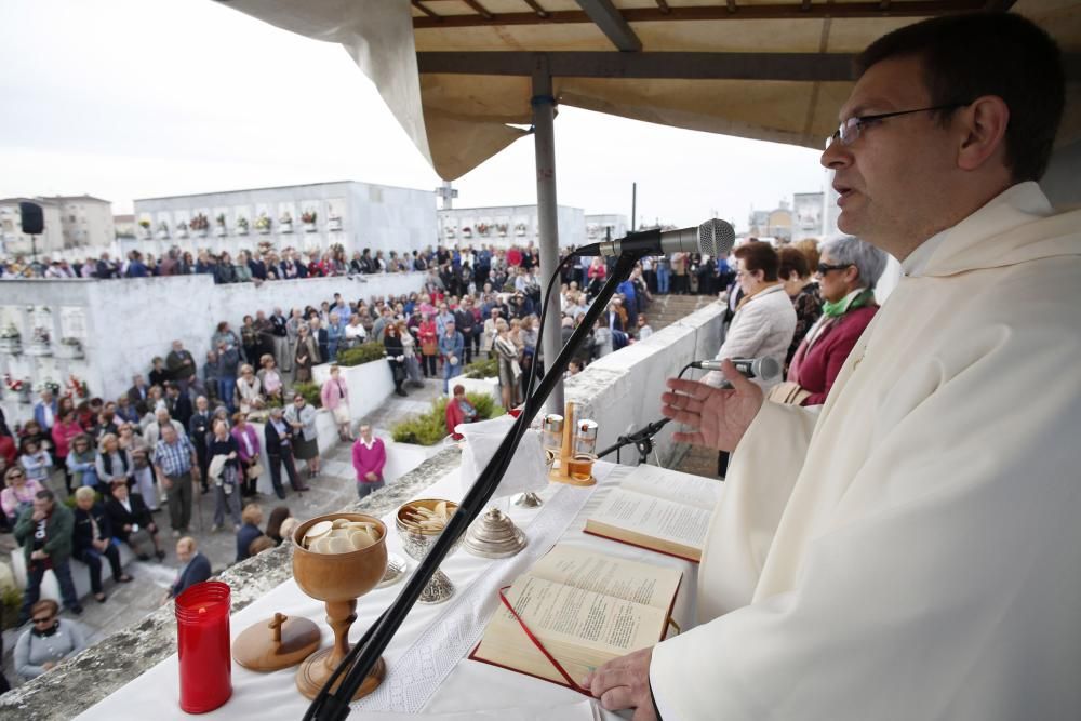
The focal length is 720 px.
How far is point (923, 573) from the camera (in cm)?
55.5
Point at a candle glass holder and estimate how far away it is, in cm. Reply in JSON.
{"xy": [203, 646], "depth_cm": 72.3}
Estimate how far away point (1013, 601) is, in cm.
53.9
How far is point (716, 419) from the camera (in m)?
1.032
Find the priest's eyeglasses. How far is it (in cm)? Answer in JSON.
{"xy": [862, 121], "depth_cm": 79.4}
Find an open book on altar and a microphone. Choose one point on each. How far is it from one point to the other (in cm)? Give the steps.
Open book on altar: at (579, 613), depth: about 85.3 cm
Microphone: at (669, 242), depth: about 75.7 cm
Difference in the image plane: about 43.1 cm
Depth difference = 85.3 - 75.7 = 9.6 cm
Distance = sqrt(difference in the image plane^2 + depth difference^2) = sqrt(43.1^2 + 9.6^2) = 44.2 cm
